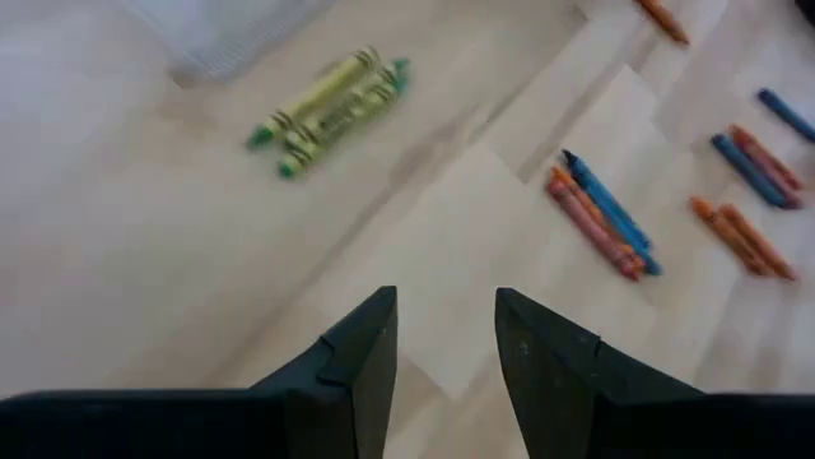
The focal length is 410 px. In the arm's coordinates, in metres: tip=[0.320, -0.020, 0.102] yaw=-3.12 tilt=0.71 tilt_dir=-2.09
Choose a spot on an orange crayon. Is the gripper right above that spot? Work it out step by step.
Orange crayon: at (708, 216)
Where the gripper would land: (347, 319)
Offset right in the image ≈ 0.279 m
Offset up in the image ≈ 0.080 m
Image right, in the arm's axes = (cos(yaw), sin(yaw)) = (cos(-3.12), sin(-3.12)) = (-1.000, -0.022)
Image up, in the arm's axes = (-sin(yaw), cos(yaw)) = (0.022, -1.000)
Move = offset right × image right + offset up × image up = 0.279 × (-1.000, -0.022) + 0.080 × (0.022, -1.000) = (-0.277, -0.086) m
Target = tip + move = (0.320, -0.020) + (-0.277, -0.086) = (0.043, -0.106) m
Length of the move = √((-0.277)² + (-0.086)²) = 0.290 m
Lined up (within 0.02 m)? 0.290 ≥ 0.02, so no
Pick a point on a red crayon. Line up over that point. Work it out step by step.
Red crayon: at (558, 190)
Where the gripper would land: (347, 319)
Offset right in the image ≈ 0.133 m
Offset up in the image ≈ 0.082 m
Image right, in the arm's axes = (cos(yaw), sin(yaw)) = (cos(-3.12), sin(-3.12)) = (-1.000, -0.022)
Image up, in the arm's axes = (-sin(yaw), cos(yaw)) = (0.022, -1.000)
Move = offset right × image right + offset up × image up = 0.133 × (-1.000, -0.022) + 0.082 × (0.022, -1.000) = (-0.131, -0.085) m
Target = tip + move = (0.320, -0.020) + (-0.131, -0.085) = (0.189, -0.105) m
Length of the move = √((-0.131)² + (-0.085)²) = 0.156 m
Lined up before the move (within 0.02 m)? 0.156 ≥ 0.02, so no
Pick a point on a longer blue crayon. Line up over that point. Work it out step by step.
Longer blue crayon: at (736, 158)
Where the gripper would land: (347, 319)
Offset right in the image ≈ 0.323 m
Offset up in the image ≈ 0.133 m
Image right, in the arm's axes = (cos(yaw), sin(yaw)) = (cos(-3.12), sin(-3.12)) = (-1.000, -0.022)
Image up, in the arm's axes = (-sin(yaw), cos(yaw)) = (0.022, -1.000)
Move = offset right × image right + offset up × image up = 0.323 × (-1.000, -0.022) + 0.133 × (0.022, -1.000) = (-0.320, -0.140) m
Target = tip + move = (0.320, -0.020) + (-0.320, -0.140) = (0.000, -0.160) m
Length of the move = √((-0.320)² + (-0.140)²) = 0.349 m
Lined up before the move (within 0.02 m)? 0.349 ≥ 0.02, so no
